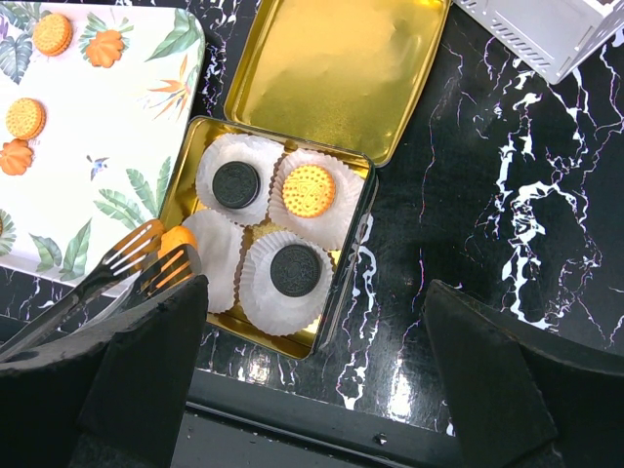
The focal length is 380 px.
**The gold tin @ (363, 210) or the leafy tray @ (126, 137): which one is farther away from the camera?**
leafy tray

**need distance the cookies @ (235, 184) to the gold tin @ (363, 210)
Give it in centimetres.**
12.9

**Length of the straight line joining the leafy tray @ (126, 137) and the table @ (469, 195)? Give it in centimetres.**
35.3

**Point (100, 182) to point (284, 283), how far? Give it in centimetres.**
24.2

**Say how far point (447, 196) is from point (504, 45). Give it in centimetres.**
13.9

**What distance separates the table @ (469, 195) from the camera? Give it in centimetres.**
32.1

